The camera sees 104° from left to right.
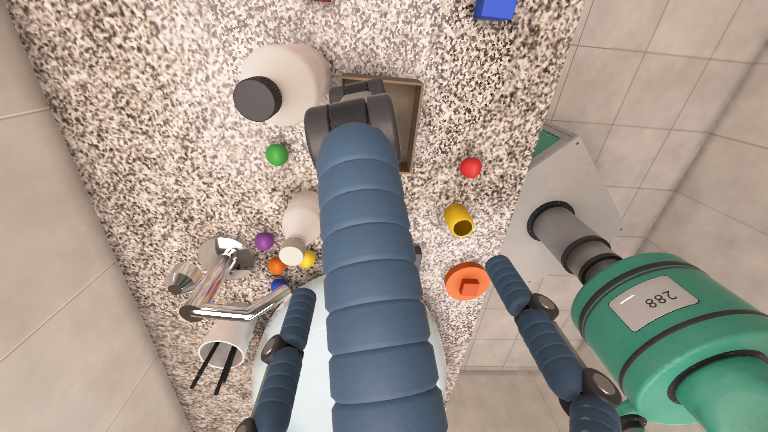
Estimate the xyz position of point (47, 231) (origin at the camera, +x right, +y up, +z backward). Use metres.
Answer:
(-0.535, -0.025, -0.480)

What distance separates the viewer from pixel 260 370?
655mm

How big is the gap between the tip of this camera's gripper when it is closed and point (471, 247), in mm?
515

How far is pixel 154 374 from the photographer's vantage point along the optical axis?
0.760m

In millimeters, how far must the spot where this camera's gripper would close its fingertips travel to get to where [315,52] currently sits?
353

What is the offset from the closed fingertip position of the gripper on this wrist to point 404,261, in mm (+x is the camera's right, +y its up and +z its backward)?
(0, 3, 130)

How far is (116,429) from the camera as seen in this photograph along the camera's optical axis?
644mm

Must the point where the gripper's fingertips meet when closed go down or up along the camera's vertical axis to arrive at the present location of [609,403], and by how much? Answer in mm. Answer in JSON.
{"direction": "down", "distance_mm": 59}

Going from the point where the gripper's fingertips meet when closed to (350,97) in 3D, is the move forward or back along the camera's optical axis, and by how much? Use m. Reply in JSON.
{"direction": "back", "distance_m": 0.090}

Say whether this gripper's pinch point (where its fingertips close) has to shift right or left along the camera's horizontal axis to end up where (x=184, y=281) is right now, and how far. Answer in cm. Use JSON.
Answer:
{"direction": "left", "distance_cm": 30.1}

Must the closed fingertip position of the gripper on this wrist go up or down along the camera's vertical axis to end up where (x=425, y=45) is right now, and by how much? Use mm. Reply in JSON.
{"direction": "up", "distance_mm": 269}

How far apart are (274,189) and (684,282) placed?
93.5cm

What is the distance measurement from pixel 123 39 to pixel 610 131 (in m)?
1.748

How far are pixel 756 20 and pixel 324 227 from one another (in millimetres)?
2068

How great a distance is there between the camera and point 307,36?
44.5 centimetres

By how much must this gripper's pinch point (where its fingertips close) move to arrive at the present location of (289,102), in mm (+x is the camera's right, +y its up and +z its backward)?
(-100, 126, -133)

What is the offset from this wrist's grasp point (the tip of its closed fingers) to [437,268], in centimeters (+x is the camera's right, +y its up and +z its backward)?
(11.7, -10.8, -50.1)

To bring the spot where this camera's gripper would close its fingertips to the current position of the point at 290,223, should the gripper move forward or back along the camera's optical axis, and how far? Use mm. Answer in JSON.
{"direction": "forward", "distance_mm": 309}

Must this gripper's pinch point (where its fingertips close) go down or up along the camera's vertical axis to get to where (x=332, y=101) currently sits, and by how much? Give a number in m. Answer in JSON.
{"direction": "up", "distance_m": 0.046}

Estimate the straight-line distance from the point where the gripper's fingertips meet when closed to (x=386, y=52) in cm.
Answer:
38.5
